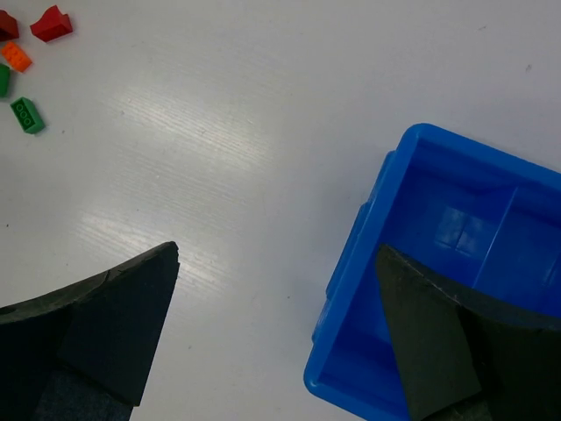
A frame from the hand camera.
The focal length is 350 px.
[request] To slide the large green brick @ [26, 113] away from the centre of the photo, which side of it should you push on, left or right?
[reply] right
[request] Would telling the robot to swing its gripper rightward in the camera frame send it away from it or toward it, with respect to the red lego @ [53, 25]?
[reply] away from it
